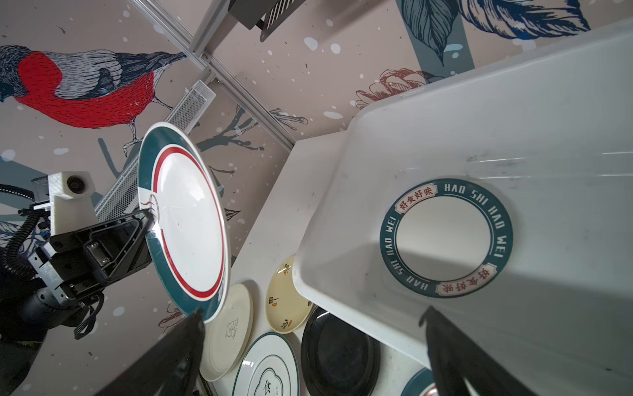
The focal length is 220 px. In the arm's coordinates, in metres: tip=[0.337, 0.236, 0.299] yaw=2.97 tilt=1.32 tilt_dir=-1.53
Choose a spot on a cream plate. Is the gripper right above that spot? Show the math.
Cream plate: pixel (288, 308)
Where the gripper would land: (468, 386)
Offset right in the image: about -0.295 m
Offset up in the image: about 0.144 m
Image right, in the arm's axes = (cos(yaw), sin(yaw)) = (cos(2.97), sin(2.97)) = (-0.985, 0.171)
Image up, in the arm's axes = (-sin(yaw), cos(yaw)) = (-0.171, -0.985)
Move = offset right * image right + offset up * image up = -0.295 * (-0.985, 0.171) + 0.144 * (-0.171, -0.985) = (0.266, -0.192) m
Goal = tip + move = (0.337, 0.236) + (0.266, -0.192) = (0.603, 0.044) m
Distance to move = sqrt(0.266^2 + (-0.192)^2) = 0.328 m
Lined up (within 0.02 m)? 0.328 >= 0.02, so no
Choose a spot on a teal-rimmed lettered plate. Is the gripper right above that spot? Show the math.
Teal-rimmed lettered plate: pixel (188, 240)
Where the gripper would land: (468, 386)
Offset right in the image: about -0.160 m
Offset up in the image: about 0.101 m
Image right, in the arm's axes = (cos(yaw), sin(yaw)) = (cos(2.97), sin(2.97)) = (-0.985, 0.171)
Image up, in the arm's axes = (-sin(yaw), cos(yaw)) = (-0.171, -0.985)
Move = offset right * image right + offset up * image up = -0.160 * (-0.985, 0.171) + 0.101 * (-0.171, -0.985) = (0.140, -0.127) m
Goal = tip + move = (0.337, 0.236) + (0.140, -0.127) = (0.477, 0.109) m
Distance to move = sqrt(0.140^2 + (-0.127)^2) = 0.189 m
Lined up (within 0.02 m)? 0.189 >= 0.02, so no
